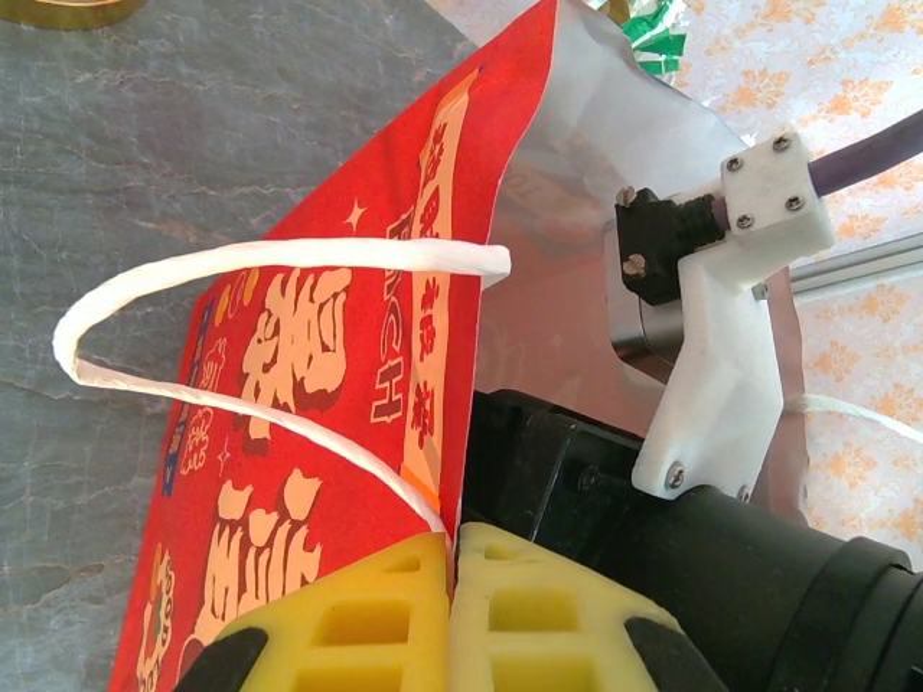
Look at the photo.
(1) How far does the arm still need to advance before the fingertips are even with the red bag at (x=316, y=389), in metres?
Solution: 0.064 meters.
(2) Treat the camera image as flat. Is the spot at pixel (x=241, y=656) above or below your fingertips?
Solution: Below.
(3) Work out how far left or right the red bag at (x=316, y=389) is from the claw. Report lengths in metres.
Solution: Left by 0.039 meters.
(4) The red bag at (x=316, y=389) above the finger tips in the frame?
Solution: Yes.
